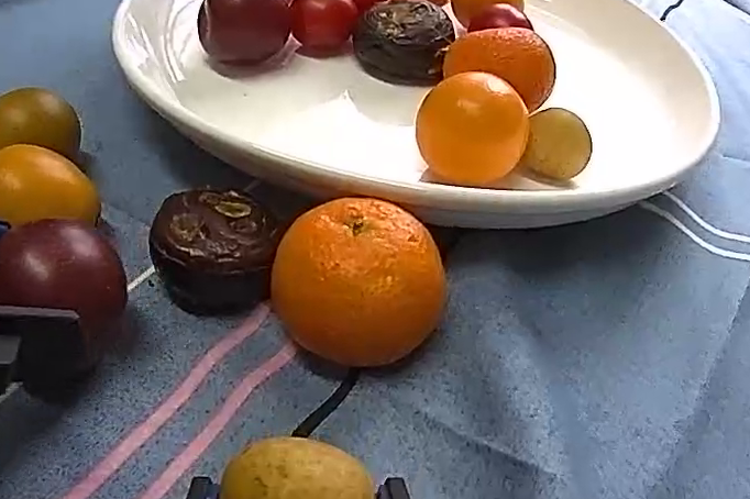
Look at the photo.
Would the small red tomato at pixel column 323, row 18 lead if the small red tomato at pixel column 323, row 18 and the dark brown fruit at pixel column 213, row 241 got reeled in toward the camera together? no
If someone viewed this photo upside down, would the small red tomato at pixel column 323, row 18 look higher than the smoother orange fruit at pixel column 360, row 286 to them? no
With focus locked on the small red tomato at pixel column 323, row 18, does the smoother orange fruit at pixel column 360, row 286 sit behind the focus or in front of the focus? in front of the focus
If a robot sorting these two by position mixed up its rule and ordered them left-to-right instead of right-to-left, which comes first, the smoother orange fruit at pixel column 360, row 286 or the dark brown fruit at pixel column 213, row 241? the dark brown fruit
